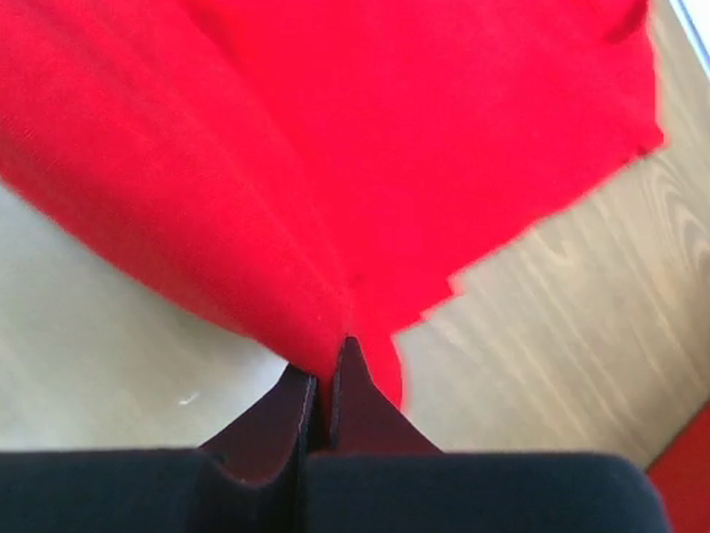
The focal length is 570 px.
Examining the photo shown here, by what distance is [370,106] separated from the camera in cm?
25.1

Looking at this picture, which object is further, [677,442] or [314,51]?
[677,442]

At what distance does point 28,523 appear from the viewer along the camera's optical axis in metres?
0.031

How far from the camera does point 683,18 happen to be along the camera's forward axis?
1.030ft

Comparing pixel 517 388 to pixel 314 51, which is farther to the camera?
pixel 517 388

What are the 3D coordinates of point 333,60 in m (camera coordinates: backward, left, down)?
(-0.245, 0.009, -0.088)

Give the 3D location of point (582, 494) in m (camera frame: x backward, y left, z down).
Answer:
(-0.032, -0.013, 0.013)

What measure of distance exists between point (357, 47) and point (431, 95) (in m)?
0.040

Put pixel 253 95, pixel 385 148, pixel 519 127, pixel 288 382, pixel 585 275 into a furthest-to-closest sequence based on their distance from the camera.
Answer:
pixel 585 275
pixel 519 127
pixel 385 148
pixel 253 95
pixel 288 382

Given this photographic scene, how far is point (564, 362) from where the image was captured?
11.66 inches

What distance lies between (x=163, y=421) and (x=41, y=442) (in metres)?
0.046

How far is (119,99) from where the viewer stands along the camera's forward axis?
194mm

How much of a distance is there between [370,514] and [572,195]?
0.933 ft

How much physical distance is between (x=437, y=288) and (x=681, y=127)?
0.571 ft

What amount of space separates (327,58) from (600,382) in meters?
0.217

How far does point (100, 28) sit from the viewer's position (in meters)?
0.200

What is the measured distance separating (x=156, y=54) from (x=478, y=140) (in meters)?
0.145

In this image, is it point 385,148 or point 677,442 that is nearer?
point 385,148

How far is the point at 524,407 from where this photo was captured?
289mm

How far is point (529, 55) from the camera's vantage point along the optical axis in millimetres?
274

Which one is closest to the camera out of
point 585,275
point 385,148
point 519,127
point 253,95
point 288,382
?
point 288,382

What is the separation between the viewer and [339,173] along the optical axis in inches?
9.68

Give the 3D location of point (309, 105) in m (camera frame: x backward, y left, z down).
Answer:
(-0.242, 0.019, -0.068)
